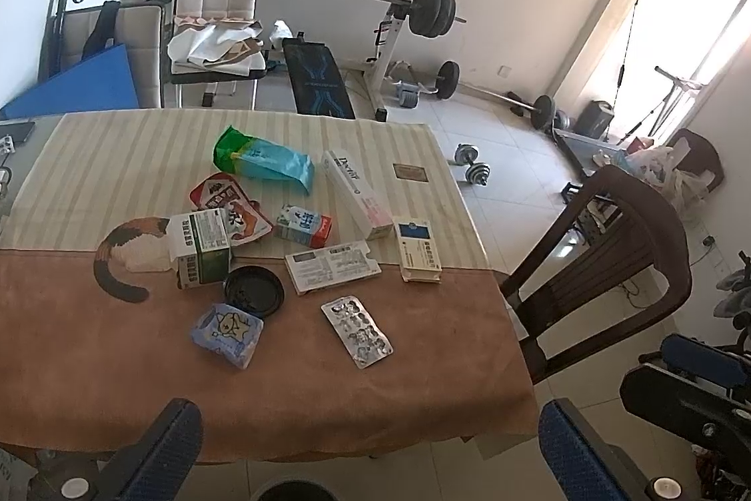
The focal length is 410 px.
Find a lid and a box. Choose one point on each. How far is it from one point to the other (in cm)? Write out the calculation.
Lid: at (252, 287), depth ≈ 56.8 cm
Box: at (200, 248), depth ≈ 48.7 cm
Offset in the image plane ≈ 7.0 cm
Depth offset = 56.8 − 48.7 = 8.1 cm
Distance = √(offset in the image plane² + depth offset²) = √(7.0² + 8.1²) = 10.7 cm
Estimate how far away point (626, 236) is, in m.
0.879
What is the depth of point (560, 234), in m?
1.055
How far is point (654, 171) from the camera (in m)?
1.758
